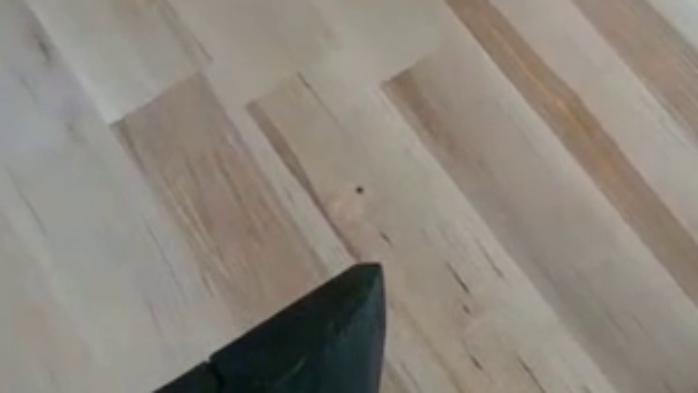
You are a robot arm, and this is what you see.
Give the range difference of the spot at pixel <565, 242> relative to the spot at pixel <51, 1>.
-1.8 in
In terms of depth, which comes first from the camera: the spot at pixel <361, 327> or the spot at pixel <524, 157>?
the spot at pixel <361, 327>
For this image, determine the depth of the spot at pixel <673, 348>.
10.0 in
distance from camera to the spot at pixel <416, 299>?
10.6 in
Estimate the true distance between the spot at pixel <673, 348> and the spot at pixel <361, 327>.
8.0 in
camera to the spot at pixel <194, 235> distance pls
11.1 in
